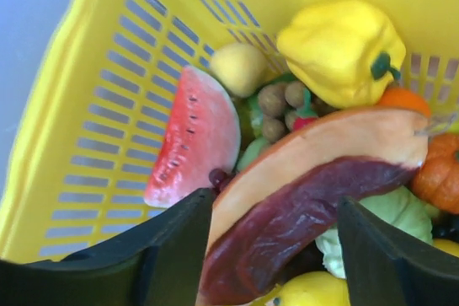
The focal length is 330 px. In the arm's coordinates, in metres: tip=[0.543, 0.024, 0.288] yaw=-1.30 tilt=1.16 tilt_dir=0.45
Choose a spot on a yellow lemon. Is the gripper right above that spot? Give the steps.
Yellow lemon: pixel (312, 304)
Where the gripper would land: (331, 217)
Error right in the image ≈ -0.021 m
Error up in the image ≈ -0.067 m
Image right, in the arm's axes = (cos(yaw), sin(yaw)) = (cos(-1.30), sin(-1.30)) = (0.267, -0.964)
Image up, in the arm's axes = (-sin(yaw), cos(yaw)) = (0.964, 0.267)
Move = error right × image right + error up × image up = -0.021 × (0.267, -0.964) + (-0.067) × (0.964, 0.267) = (-0.070, 0.002) m
Target = tip + move = (0.543, 0.024) + (-0.070, 0.002) = (0.473, 0.026) m
Length of the move = √((-0.070)² + 0.002²) = 0.070 m
Lined up (within 0.02 m)? 0.070 ≥ 0.02, so no
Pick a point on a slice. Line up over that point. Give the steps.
Slice: pixel (203, 137)
Where the gripper would land: (331, 217)
Error right in the image ≈ -0.142 m
Error up in the image ≈ 0.087 m
Image right, in the arm's axes = (cos(yaw), sin(yaw)) = (cos(-1.30), sin(-1.30)) = (0.267, -0.964)
Image up, in the arm's axes = (-sin(yaw), cos(yaw)) = (0.964, 0.267)
Move = error right × image right + error up × image up = -0.142 × (0.267, -0.964) + 0.087 × (0.964, 0.267) = (0.046, 0.160) m
Target = tip + move = (0.543, 0.024) + (0.046, 0.160) = (0.589, 0.184) m
Length of the move = √(0.046² + 0.160²) = 0.166 m
Lined up before the move (within 0.02 m)? 0.166 ≥ 0.02, so no
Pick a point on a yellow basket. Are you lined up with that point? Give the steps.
Yellow basket: pixel (150, 13)
Where the gripper would land: (331, 217)
Error right in the image ≈ -0.155 m
Error up in the image ≈ 0.186 m
Image right, in the arm's axes = (cos(yaw), sin(yaw)) = (cos(-1.30), sin(-1.30)) = (0.267, -0.964)
Image up, in the arm's axes = (-sin(yaw), cos(yaw)) = (0.964, 0.267)
Move = error right × image right + error up × image up = -0.155 × (0.267, -0.964) + 0.186 × (0.964, 0.267) = (0.138, 0.199) m
Target = tip + move = (0.543, 0.024) + (0.138, 0.199) = (0.681, 0.223) m
Length of the move = √(0.138² + 0.199²) = 0.242 m
Lined up (within 0.02 m)? 0.242 ≥ 0.02, so no
